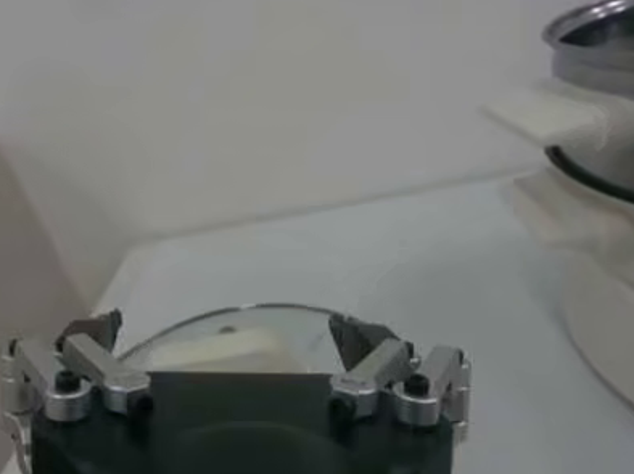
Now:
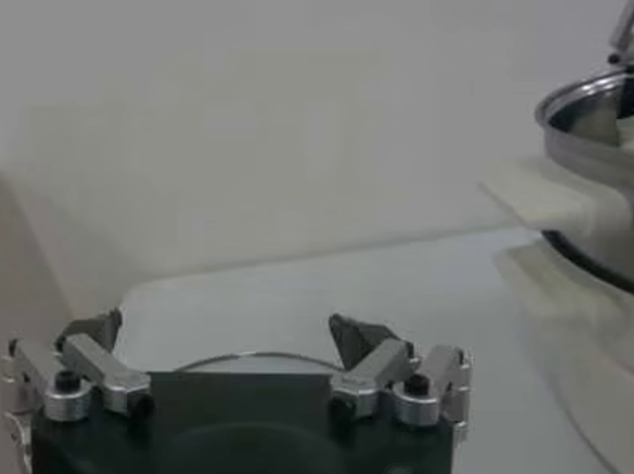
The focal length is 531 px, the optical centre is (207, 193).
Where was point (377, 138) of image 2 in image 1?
[375, 87]
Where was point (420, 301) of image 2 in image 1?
[422, 248]
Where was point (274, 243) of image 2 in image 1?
[272, 199]
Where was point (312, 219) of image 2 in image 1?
[311, 173]
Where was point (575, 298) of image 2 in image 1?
[585, 219]
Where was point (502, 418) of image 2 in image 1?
[508, 355]
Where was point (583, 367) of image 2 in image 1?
[591, 295]
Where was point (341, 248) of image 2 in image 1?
[341, 201]
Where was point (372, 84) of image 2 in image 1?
[369, 30]
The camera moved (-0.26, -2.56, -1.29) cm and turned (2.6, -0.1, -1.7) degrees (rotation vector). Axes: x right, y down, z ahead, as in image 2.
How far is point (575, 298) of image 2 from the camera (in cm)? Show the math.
Same point in image 1: (585, 219)
Lens distortion: small
With the camera's turn undone = (585, 219) rotated by (-2.6, 0.1, 1.7) degrees = (587, 255)
Parallax in y = 255 - 298 = -43 px
Pixels from centre = 255 - 193 = 62 px
Depth = (focal length · move down - pixels from centre · move ahead) / parallax = (531 · (-2.56) - 62 · (-1.29)) / (-43) = (-1359.36 - (-79.98)) / (-43) = -1279.38 / (-43) = 29.8 cm
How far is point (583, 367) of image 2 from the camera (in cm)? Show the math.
Same point in image 1: (591, 295)
Lens distortion: small
With the camera's turn undone = (591, 295) rotated by (-2.6, 0.1, 1.7) degrees = (593, 332)
Parallax in y = 332 - 367 = -35 px
Pixels from centre = 332 - 193 = 139 px
Depth = (focal length · move down - pixels from centre · move ahead) / parallax = (531 · (-2.56) - 139 · (-1.29)) / (-35) = (-1359.36 - (-179.31)) / (-35) = -1180.05 / (-35) = 33.7 cm
